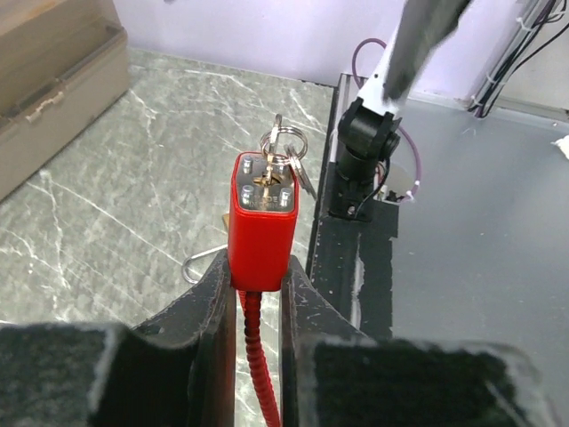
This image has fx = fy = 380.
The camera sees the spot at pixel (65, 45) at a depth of 56.3cm.
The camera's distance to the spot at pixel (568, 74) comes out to 91.9cm.
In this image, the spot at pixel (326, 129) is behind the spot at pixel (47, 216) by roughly 18.2cm.
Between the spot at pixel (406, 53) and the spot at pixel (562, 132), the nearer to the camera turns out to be the spot at pixel (406, 53).
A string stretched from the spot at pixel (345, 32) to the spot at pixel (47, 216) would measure 63.0cm.
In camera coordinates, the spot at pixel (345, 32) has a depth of 76.6cm.
